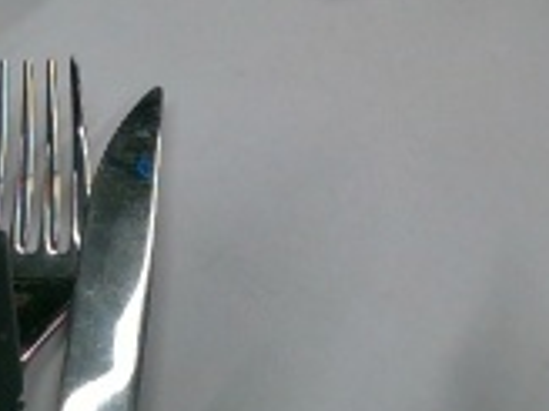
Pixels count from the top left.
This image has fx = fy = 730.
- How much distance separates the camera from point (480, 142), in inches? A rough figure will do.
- 7 inches
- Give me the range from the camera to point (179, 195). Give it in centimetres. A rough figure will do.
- 16 centimetres
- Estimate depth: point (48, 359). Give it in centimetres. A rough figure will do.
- 14 centimetres
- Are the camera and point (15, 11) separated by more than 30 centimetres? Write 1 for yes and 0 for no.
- 0
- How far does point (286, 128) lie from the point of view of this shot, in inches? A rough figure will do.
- 7 inches
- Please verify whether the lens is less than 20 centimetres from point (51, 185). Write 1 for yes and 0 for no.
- 1
